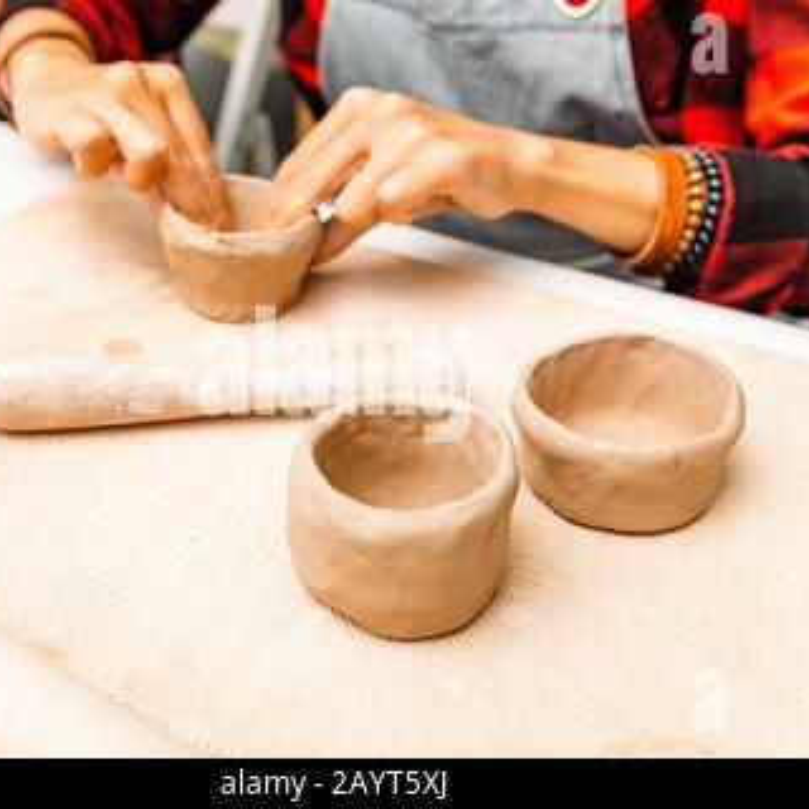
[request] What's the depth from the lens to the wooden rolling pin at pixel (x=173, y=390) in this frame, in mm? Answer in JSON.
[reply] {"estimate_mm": 656}
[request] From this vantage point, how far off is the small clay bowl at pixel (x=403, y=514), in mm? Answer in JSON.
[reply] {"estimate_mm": 552}
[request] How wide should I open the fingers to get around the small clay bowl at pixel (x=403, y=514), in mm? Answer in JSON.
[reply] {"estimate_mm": 81}
